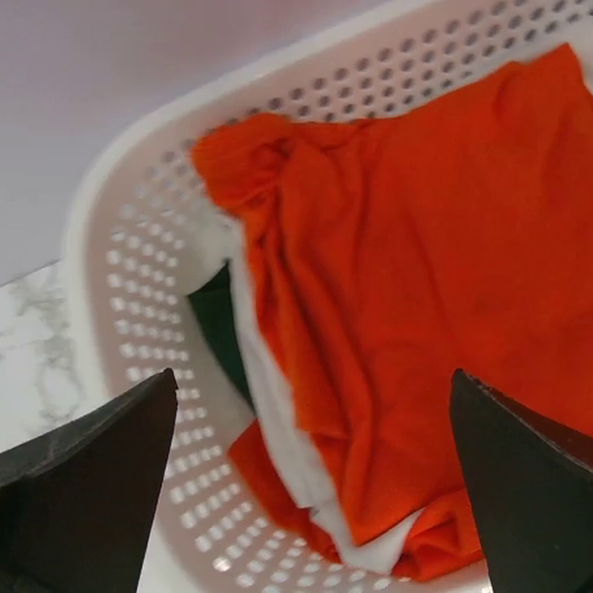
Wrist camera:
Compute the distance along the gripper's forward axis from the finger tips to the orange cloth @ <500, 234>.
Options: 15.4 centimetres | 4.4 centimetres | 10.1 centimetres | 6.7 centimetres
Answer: 10.1 centimetres
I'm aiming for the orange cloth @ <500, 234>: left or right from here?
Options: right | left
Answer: right
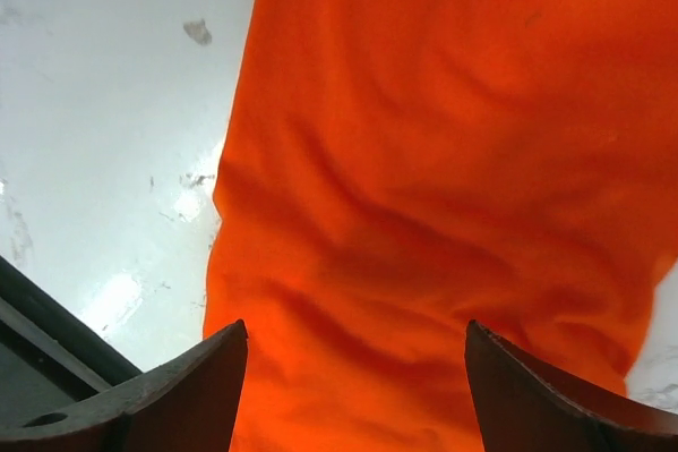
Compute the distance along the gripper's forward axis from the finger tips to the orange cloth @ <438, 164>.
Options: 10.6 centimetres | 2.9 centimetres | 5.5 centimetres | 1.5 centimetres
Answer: 5.5 centimetres
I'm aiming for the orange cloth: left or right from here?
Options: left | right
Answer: right
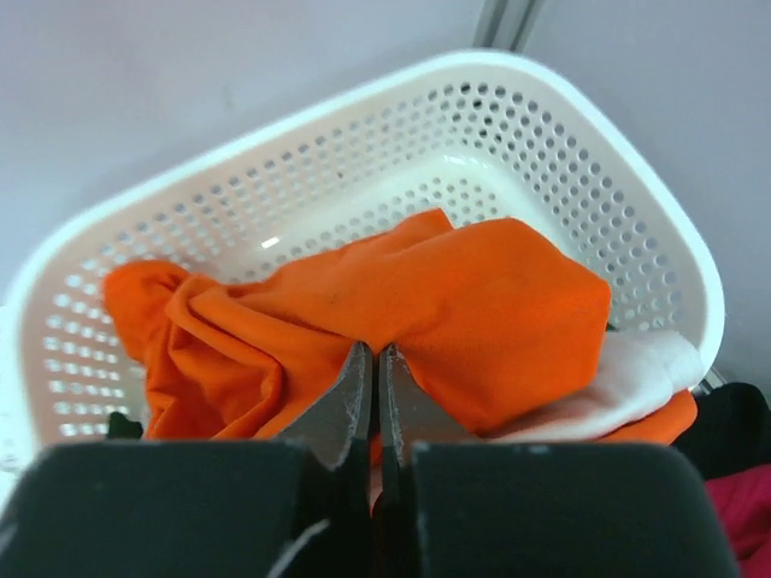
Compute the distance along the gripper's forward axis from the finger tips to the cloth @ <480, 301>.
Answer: 0.7 centimetres
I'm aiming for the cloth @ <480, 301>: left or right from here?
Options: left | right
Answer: right
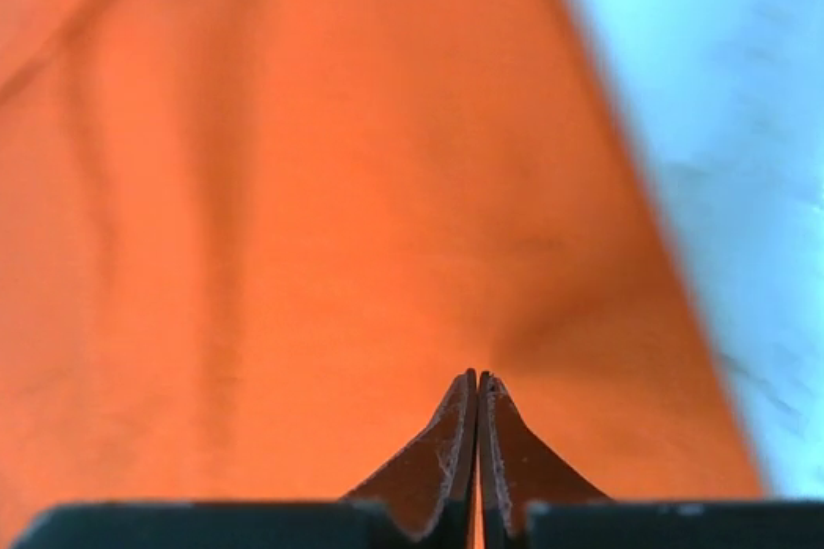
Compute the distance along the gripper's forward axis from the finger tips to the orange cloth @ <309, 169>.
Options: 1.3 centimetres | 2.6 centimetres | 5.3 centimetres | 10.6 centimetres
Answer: 5.3 centimetres
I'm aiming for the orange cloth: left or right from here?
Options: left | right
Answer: left
